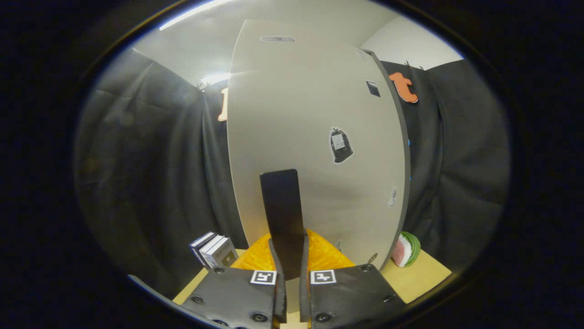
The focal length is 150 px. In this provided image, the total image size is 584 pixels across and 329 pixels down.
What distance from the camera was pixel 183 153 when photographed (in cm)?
65.2

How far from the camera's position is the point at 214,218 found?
77.8 centimetres

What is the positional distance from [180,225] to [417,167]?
134.8 cm

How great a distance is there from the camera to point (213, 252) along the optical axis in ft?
1.325

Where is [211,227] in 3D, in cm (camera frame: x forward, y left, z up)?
(73.8, 51.4, -39.7)

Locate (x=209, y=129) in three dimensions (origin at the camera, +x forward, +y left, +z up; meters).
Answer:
(0.779, 0.531, 0.292)

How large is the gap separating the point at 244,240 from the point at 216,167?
53.9 cm

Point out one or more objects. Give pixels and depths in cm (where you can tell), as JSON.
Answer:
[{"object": "watermelon slice toy", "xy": [407, 249], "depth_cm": 36.6}, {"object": "shoe cabinet door", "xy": [296, 114]}, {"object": "light wooden bench", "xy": [429, 272]}, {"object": "dark flat handle", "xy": [283, 210]}]

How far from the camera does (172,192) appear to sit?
1.837 ft

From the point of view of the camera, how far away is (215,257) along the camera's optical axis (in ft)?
1.328

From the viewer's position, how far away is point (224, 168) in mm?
786

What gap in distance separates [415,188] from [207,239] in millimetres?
1101

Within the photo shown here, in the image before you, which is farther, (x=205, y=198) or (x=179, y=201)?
(x=205, y=198)

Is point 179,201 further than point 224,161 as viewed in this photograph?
No

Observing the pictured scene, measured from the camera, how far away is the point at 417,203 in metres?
0.674

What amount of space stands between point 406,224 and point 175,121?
1.546m

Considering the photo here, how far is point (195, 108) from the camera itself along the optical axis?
28.25 inches

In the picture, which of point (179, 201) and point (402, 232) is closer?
point (402, 232)
